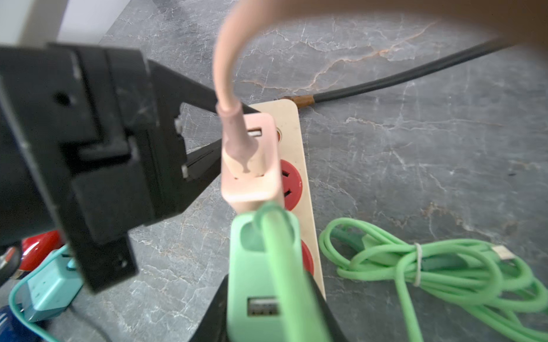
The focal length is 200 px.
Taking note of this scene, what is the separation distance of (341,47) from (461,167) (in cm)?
13.6

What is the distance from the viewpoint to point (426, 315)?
11.3 cm

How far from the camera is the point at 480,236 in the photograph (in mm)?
117

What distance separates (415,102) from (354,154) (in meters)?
0.058

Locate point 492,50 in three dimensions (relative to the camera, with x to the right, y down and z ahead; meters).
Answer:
(0.157, -0.081, 0.147)

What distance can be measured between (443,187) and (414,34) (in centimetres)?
12.5

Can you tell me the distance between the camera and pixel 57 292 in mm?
176

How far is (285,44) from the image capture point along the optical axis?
0.215 metres

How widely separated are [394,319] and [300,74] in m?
0.191

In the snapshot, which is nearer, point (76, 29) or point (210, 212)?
point (210, 212)

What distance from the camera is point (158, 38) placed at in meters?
0.311

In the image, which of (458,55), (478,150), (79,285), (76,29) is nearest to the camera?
(478,150)

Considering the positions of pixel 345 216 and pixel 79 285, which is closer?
pixel 345 216

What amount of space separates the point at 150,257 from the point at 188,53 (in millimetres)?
245

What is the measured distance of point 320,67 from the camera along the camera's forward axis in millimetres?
190

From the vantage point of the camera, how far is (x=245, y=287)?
0.065m

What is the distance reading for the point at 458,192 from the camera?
0.126 meters

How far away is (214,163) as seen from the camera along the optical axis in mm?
111

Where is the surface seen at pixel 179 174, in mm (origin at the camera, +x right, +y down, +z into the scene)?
(-45, 1, 91)

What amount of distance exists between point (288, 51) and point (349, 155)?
0.129 metres

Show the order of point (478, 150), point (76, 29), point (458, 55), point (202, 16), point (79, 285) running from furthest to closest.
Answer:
point (76, 29) → point (202, 16) → point (79, 285) → point (458, 55) → point (478, 150)

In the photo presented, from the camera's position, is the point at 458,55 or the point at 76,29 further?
the point at 76,29

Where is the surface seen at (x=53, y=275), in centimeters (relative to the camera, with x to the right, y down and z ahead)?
(-20.7, 9.1, 17.7)
